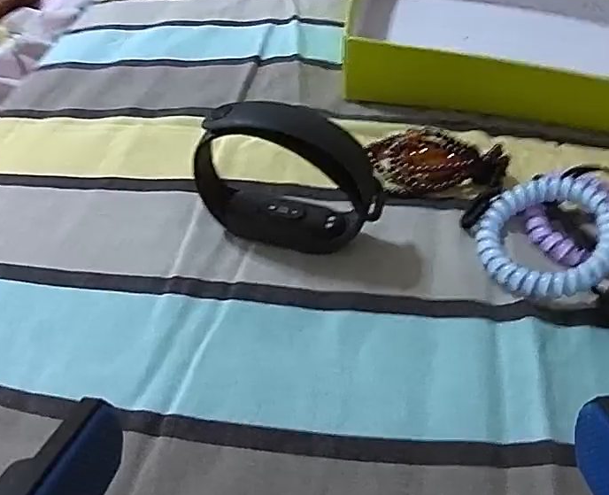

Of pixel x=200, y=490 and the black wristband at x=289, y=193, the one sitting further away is the black wristband at x=289, y=193.
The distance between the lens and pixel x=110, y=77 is 0.29m.
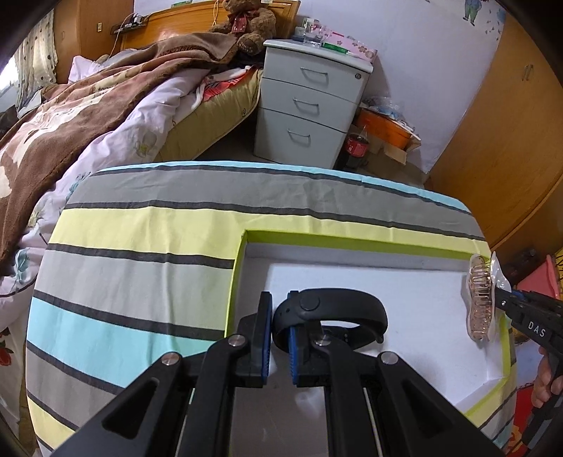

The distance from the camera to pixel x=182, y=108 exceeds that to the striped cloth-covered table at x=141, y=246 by 0.33m.
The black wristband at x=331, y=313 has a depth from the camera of 0.08m.
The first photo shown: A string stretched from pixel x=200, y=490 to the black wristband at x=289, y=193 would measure 0.12m.
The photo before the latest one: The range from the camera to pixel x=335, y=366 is 0.16m.
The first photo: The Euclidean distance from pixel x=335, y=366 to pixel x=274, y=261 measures 0.05m.
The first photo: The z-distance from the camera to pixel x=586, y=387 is 0.15m.
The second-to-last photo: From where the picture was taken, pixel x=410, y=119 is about 0.25m away.
